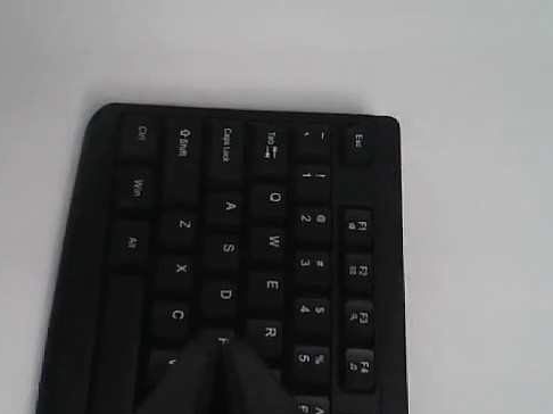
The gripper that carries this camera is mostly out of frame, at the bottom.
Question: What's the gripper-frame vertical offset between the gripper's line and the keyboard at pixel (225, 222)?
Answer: Up 0.3 centimetres.

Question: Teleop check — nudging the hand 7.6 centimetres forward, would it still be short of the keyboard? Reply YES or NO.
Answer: YES.

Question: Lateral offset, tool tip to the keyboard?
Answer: Right 0.6 centimetres.

